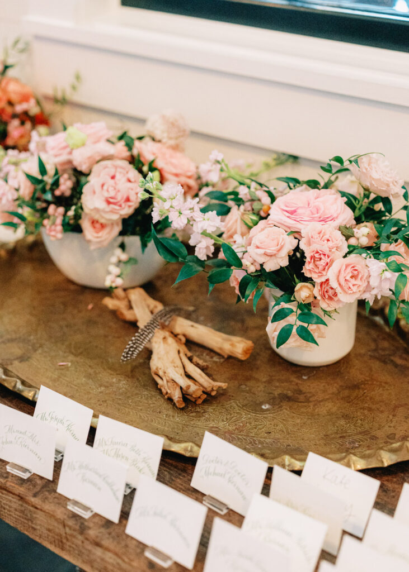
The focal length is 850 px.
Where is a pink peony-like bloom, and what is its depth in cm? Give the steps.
Location: (310, 209)
Opposite edges: (270, 211), (349, 208)
Apparent size = √((349 − 270)² + (211 − 208)²) = 79 px
Actual size ≈ 9.5 cm
Distance from the camera = focal length × actual size / apparent size = 850 × 9.5 / 79 = 102.2 cm
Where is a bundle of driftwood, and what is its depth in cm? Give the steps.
Location: (174, 348)
Opposite edges: (113, 292), (225, 387)
Apparent size = √((225 − 113)² + (387 − 292)²) = 147 px
Actual size ≈ 19.7 cm
Distance from the camera = focal length × actual size / apparent size = 850 × 19.7 / 147 = 113.9 cm
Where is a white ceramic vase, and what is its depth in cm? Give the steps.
Location: (98, 260)
Opposite edges: (48, 253), (161, 266)
Apparent size = √((161 − 48)² + (266 − 253)²) = 114 px
Actual size ≈ 17.3 cm
Distance from the camera = focal length × actual size / apparent size = 850 × 17.3 / 114 = 129.0 cm
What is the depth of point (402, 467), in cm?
98.8
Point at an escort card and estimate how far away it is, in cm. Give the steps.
Location: (310, 504)
Opposite edges: (273, 471), (341, 531)
Apparent size = √((341 − 273)² + (531 − 471)²) = 91 px
Actual size ≈ 9.5 cm
Distance from the camera = focal length × actual size / apparent size = 850 × 9.5 / 91 = 88.7 cm
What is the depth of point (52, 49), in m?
1.52
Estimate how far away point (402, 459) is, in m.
0.98
